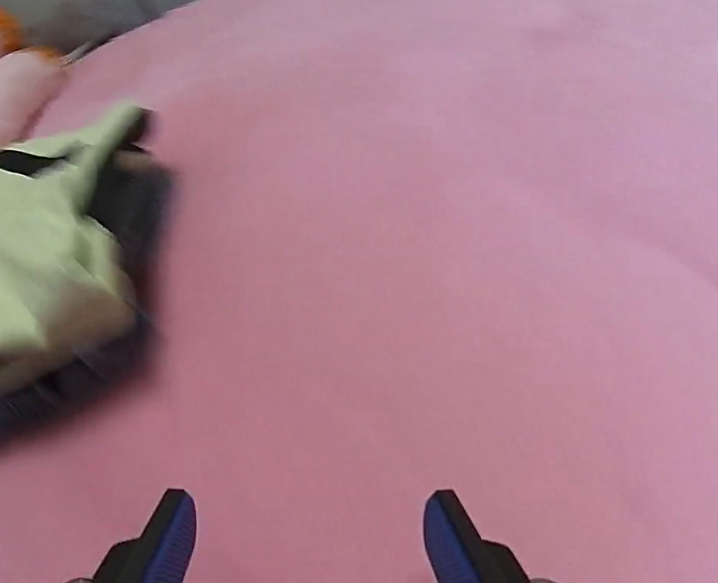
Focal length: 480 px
Say the depth of point <696, 440>. Answer: Maybe 6.0 inches.
Estimate the camera's range to point <95, 457>. Answer: Its depth is about 9.4 inches.
What is the depth value of point <558, 429>? Answer: Roughly 7.0 inches.
Give the range difference of point <255, 97> relative to point <585, 79>. Answer: Estimated 5.7 inches.
I'd like the distance from the camera to point <315, 312>. Answer: I'd say 10.1 inches.
How far away from the viewer does point <217, 143> sit? Answer: Point <217, 143> sits about 16.8 inches away.
Calculate the distance from point <255, 97> to point <558, 429>. Answer: Best guess: 17.3 inches.
